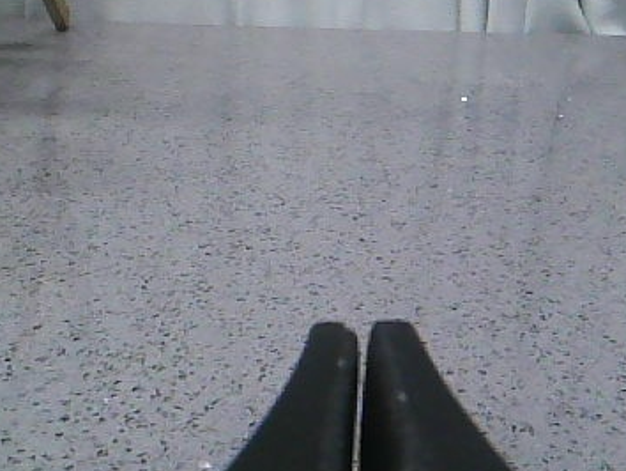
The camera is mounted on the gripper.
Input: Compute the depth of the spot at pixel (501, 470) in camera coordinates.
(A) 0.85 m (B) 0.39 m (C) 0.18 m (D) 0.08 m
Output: D
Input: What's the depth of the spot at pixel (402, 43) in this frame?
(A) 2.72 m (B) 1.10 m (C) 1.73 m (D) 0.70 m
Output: D
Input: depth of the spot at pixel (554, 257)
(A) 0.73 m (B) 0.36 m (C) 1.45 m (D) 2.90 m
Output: B
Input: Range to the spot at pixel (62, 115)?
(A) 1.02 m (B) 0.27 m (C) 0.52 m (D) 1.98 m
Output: C
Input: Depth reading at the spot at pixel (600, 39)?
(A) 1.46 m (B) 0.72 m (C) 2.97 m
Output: B
